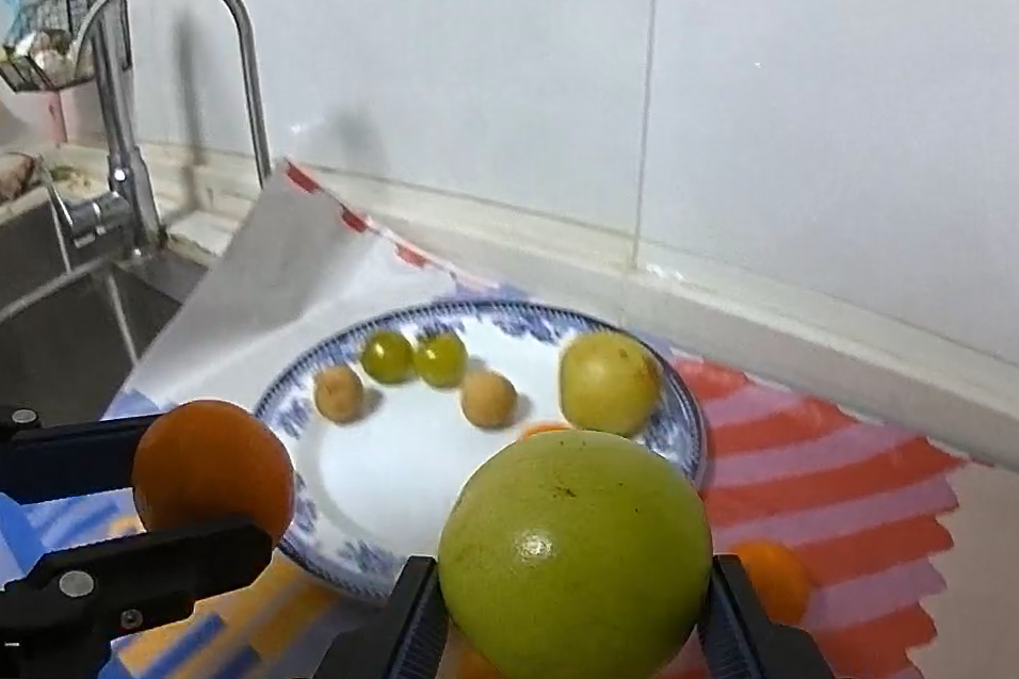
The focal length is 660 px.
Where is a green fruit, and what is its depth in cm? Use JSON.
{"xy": [577, 543], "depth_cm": 9.9}
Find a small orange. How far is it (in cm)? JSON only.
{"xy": [204, 461], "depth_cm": 13.2}
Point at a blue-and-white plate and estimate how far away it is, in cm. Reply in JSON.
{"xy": [382, 480], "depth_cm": 28.6}
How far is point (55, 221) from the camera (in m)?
0.65
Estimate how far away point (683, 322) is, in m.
0.36
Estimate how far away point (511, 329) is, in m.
0.38
